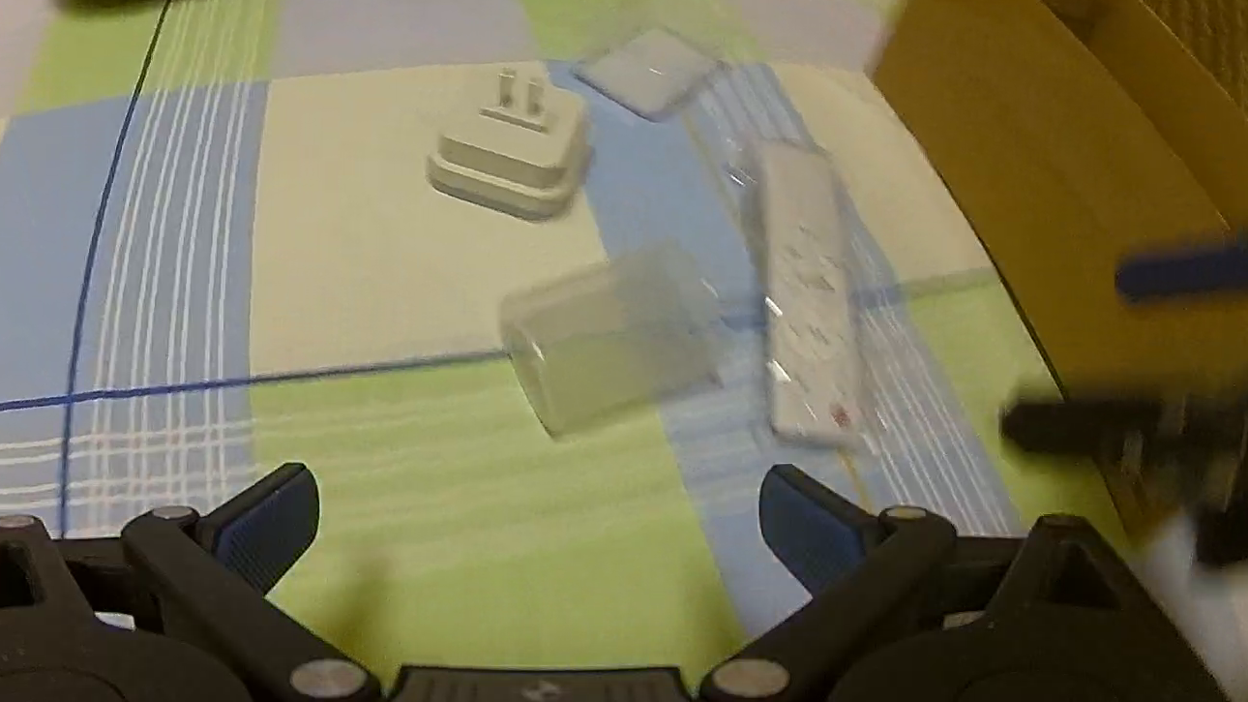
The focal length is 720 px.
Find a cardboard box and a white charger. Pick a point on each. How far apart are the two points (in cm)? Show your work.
Cardboard box: pixel (1069, 123), depth ≈ 27.4 cm
White charger: pixel (516, 153), depth ≈ 28.9 cm
Difference across the image ≈ 26.7 cm
Depth difference = 28.9 − 27.4 = 1.5 cm
Distance = √(difference across the image² + depth difference²) = √(26.7² + 1.5²) = 26.7 cm
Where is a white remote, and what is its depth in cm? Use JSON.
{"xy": [811, 332], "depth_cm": 27.8}
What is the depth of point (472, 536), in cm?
22.2
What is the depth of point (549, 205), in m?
0.299
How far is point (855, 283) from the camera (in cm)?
31.6
